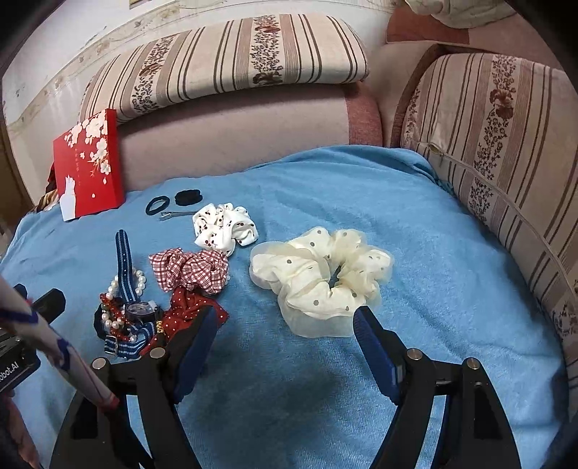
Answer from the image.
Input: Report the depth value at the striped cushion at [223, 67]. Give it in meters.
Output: 0.316m
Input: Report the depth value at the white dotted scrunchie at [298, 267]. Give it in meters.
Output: 0.173m
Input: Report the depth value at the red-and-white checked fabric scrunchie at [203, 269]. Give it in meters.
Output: 0.180m
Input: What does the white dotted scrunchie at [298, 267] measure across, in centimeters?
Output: 10.9cm
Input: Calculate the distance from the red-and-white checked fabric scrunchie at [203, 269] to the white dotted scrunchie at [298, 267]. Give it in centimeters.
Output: 8.0cm
